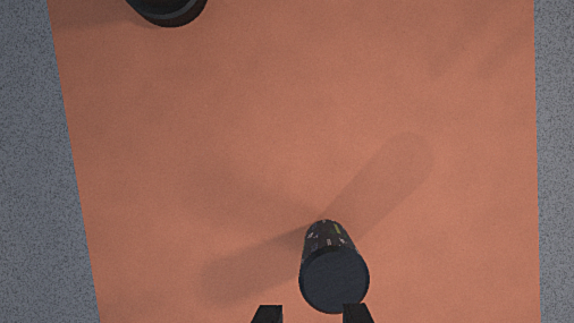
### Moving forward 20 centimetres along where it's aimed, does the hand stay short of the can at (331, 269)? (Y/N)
N

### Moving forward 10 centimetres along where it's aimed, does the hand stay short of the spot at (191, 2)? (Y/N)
Y

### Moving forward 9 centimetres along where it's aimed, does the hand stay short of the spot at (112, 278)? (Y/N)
Y

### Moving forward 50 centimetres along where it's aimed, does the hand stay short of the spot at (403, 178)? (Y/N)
N

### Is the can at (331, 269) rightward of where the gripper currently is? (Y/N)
Y

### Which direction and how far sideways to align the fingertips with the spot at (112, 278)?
23.9 centimetres to the left

